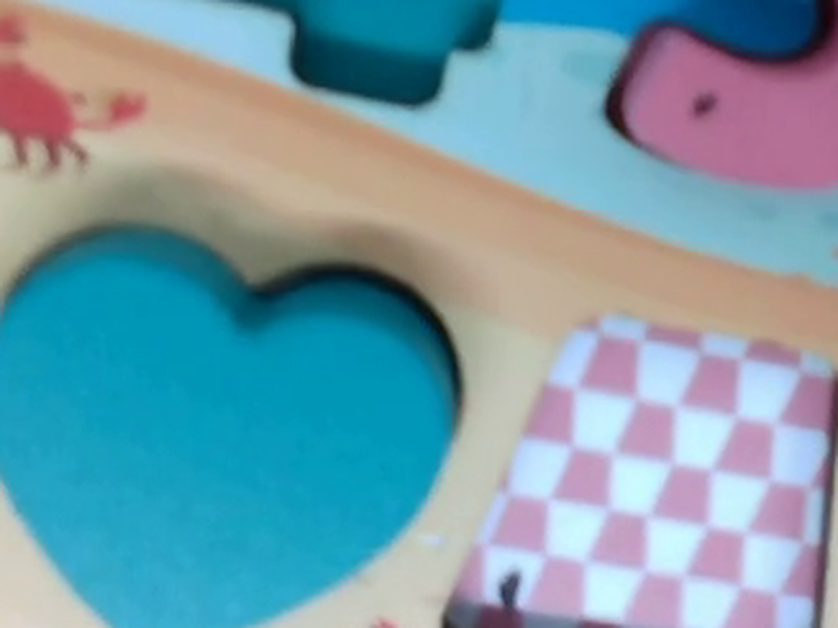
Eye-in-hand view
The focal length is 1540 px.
The gripper is over the pink-checked cut-out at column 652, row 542 and must go to the teal heart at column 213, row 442. Which way across the image should it move, left or right?
1) left 2) right
Answer:
1
Suppose something hits the pink-checked cut-out on the side opposite the teal heart. Does the pink-checked cut-out move right or left in the image?
1) left 2) right
Answer:
1
Turn the image a quarter turn counterclockwise. Which of the pink-checked cut-out or the teal heart would then be further right?
1) the teal heart 2) the pink-checked cut-out
Answer:
2
